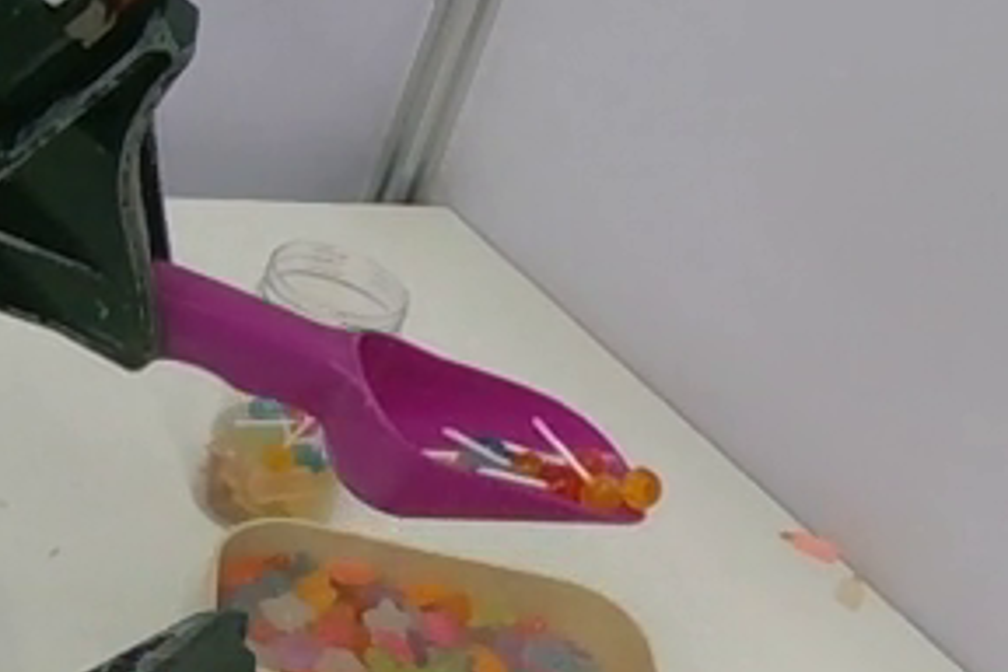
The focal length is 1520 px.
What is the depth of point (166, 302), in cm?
42.6
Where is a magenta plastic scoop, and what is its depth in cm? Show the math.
Pixel: (407, 407)
Endpoints: (358, 496), (417, 346)
Size in the image = √((417 − 358)² + (496 − 346)²) = 161 px
Actual size ≈ 5.4 cm
Depth = focal length × actual size / size in the image = 1520 × 5.4 / 161 = 51.0 cm
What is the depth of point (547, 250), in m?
1.023
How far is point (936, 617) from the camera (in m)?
0.852
